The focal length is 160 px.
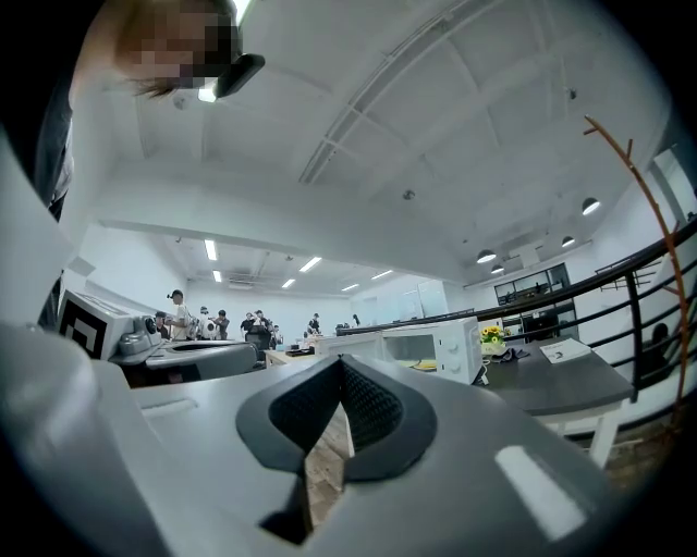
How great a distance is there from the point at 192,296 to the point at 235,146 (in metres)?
5.50

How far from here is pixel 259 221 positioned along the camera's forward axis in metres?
2.01

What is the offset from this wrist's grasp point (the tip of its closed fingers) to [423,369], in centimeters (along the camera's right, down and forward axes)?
(36.2, 37.7, 53.1)

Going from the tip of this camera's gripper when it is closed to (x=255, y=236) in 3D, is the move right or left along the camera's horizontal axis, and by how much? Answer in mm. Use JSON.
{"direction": "left", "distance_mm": 1123}

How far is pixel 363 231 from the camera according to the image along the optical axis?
3.04 m

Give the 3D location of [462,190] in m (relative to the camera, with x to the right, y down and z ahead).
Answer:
(2.567, -1.807, 2.893)

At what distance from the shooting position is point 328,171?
100.55 inches

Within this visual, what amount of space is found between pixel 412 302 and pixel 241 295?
6130 millimetres

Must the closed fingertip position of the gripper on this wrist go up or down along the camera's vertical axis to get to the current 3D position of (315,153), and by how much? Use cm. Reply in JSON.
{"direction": "up", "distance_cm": 180.3}

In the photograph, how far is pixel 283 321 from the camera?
5608 mm

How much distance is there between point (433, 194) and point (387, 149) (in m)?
1.49

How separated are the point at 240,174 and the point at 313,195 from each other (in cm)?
119.7

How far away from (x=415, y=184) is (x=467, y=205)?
1.58 meters

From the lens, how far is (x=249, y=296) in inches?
220.80

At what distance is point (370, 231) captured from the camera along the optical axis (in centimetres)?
315.3

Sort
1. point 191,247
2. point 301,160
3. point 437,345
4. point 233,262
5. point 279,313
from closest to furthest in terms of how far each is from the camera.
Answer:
point 437,345 → point 301,160 → point 191,247 → point 233,262 → point 279,313

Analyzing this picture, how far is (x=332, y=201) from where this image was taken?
2794mm

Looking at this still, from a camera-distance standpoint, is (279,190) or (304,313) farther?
(304,313)

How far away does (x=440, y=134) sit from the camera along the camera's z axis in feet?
6.29

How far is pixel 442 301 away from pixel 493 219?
9.648ft

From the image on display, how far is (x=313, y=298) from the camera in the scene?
20.714ft

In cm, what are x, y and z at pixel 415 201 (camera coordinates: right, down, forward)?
(157.2, -159.3, 328.3)

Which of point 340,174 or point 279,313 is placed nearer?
point 340,174

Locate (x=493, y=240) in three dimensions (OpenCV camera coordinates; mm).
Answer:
(4950, -1094, 4270)

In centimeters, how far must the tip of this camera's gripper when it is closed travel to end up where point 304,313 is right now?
630.8

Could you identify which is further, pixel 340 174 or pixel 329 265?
pixel 329 265

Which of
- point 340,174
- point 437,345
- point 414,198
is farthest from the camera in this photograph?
point 414,198
